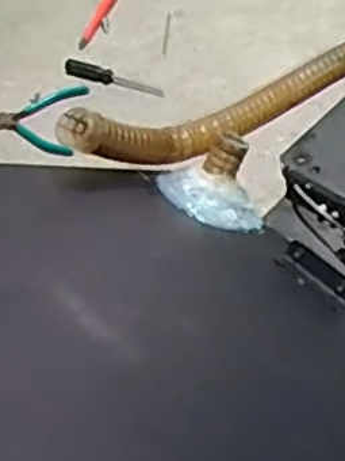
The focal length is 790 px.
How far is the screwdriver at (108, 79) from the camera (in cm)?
100.6
